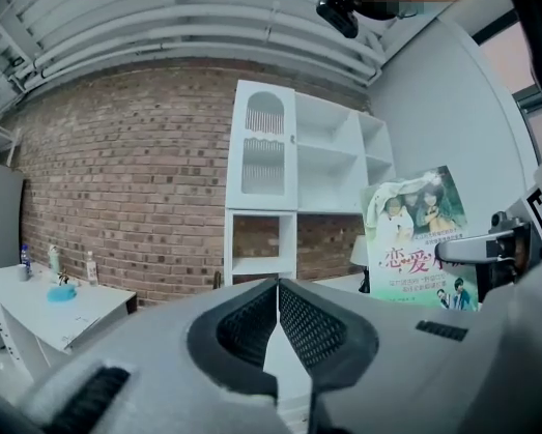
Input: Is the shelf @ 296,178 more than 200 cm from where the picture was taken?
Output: No
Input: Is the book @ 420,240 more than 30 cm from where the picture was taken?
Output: No
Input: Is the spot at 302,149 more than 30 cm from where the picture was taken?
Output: Yes
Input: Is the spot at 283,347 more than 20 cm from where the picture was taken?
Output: Yes
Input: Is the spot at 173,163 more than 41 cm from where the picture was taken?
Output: Yes
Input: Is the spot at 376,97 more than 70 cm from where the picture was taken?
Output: Yes
